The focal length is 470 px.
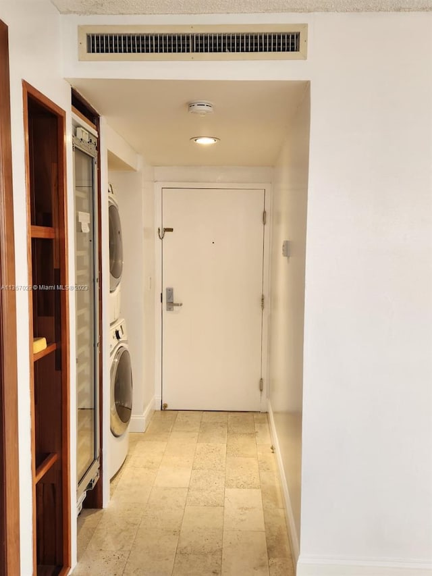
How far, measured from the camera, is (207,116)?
246 centimetres

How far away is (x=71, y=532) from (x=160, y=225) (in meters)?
2.64

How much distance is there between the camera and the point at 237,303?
4.20 metres

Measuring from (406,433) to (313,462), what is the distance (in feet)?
1.38

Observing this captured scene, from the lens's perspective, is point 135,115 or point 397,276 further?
point 135,115

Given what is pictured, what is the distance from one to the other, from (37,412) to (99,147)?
1.40 m

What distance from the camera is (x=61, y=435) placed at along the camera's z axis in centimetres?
204

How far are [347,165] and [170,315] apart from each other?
2.59 metres

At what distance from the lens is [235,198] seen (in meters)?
4.12

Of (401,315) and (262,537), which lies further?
(262,537)

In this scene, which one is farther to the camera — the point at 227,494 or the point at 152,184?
the point at 152,184

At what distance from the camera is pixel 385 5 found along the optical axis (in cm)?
183

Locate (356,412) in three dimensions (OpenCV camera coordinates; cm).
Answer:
(61, 54, 203)

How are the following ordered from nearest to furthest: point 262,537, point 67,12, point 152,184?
point 67,12 → point 262,537 → point 152,184

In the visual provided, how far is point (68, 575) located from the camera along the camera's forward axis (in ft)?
6.93

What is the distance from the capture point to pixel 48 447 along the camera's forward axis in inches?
80.4

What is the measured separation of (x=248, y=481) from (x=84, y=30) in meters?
2.68

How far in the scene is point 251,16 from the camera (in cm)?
191

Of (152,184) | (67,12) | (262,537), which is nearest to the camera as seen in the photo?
(67,12)

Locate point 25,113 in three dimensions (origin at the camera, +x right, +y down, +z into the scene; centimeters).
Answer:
(-66, -60, 161)

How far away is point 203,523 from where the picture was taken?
2.54 m

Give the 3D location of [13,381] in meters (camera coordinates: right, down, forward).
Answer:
(-0.68, 0.31, 1.56)

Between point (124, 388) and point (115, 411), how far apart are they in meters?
0.23
